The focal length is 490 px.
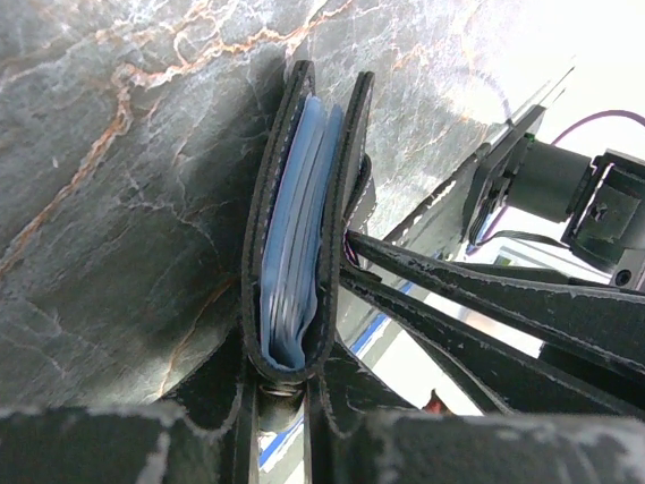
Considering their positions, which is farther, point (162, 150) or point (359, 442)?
point (162, 150)

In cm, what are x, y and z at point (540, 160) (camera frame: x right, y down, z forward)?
(18.1, -6.8, 42.2)

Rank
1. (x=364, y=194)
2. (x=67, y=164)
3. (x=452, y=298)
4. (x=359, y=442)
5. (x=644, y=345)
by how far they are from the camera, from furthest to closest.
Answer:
(x=364, y=194) → (x=452, y=298) → (x=644, y=345) → (x=67, y=164) → (x=359, y=442)

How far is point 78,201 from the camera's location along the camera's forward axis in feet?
0.27

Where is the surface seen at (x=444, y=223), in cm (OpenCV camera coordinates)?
(8.4, -1.2, 34.5)

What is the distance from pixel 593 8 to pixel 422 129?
488 mm

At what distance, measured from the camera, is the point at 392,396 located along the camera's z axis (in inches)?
3.23

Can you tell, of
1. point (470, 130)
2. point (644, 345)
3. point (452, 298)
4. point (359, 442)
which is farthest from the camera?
point (470, 130)

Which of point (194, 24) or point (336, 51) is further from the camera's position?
point (336, 51)

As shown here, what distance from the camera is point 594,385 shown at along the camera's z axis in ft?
0.38

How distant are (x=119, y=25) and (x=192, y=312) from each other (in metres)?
0.07

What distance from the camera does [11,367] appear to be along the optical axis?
0.08 metres

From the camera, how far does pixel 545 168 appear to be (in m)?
0.42

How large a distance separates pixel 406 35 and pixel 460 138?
14.0 centimetres

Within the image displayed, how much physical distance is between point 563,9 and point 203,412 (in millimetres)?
459

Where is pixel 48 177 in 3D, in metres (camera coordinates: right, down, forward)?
(-0.043, -0.010, 0.074)

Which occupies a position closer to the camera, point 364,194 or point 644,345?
point 644,345

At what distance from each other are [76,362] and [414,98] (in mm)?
159

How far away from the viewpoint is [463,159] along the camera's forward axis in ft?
1.07

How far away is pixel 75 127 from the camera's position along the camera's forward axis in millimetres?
75

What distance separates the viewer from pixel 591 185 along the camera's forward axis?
1.337 ft

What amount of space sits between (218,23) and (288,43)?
2.5 centimetres

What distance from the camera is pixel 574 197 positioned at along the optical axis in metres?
0.41
